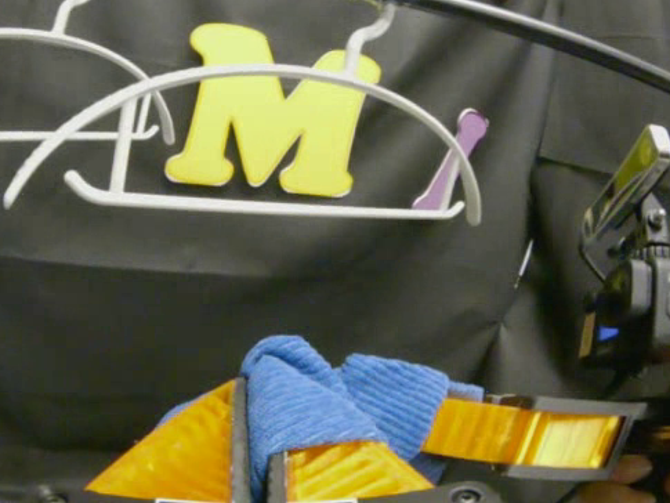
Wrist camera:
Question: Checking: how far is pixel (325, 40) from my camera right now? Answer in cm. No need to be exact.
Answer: 64 centimetres

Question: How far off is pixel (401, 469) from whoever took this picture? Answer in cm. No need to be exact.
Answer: 9 centimetres

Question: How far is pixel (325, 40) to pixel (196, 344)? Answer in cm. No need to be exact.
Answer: 64 centimetres

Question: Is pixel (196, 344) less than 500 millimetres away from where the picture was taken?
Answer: no

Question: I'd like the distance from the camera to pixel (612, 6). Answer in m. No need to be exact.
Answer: 0.76 metres

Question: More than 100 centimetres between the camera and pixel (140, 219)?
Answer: no

